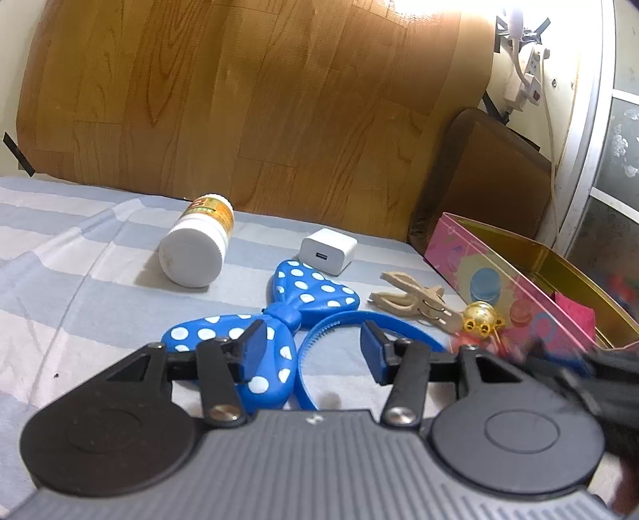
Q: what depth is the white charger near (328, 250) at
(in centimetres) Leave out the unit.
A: 29.4
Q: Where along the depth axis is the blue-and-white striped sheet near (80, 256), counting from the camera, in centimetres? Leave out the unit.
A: 20.1
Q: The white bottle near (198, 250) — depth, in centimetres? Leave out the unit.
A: 20.5
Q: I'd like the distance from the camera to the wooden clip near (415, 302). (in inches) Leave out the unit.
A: 10.1
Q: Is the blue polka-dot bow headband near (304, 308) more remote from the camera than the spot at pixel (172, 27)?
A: no
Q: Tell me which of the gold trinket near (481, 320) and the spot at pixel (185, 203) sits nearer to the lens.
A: gold trinket near (481, 320)
